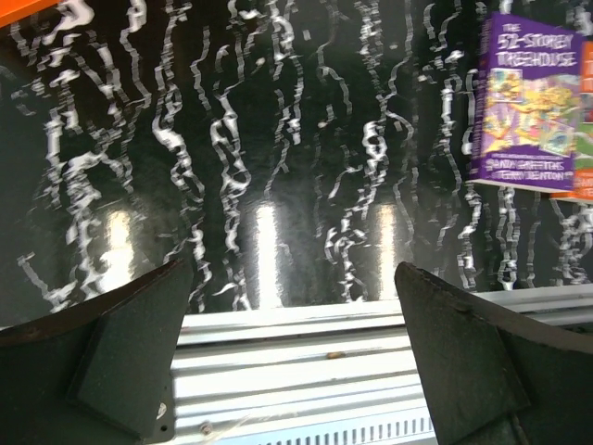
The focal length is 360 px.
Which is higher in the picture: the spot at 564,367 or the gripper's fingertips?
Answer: In the picture, the gripper's fingertips appear higher than the spot at 564,367.
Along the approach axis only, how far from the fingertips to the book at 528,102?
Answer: It's 0.311 metres.
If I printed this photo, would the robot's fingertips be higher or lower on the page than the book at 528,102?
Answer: The robot's fingertips are lower in the photo.
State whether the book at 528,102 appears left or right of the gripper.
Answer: Right!
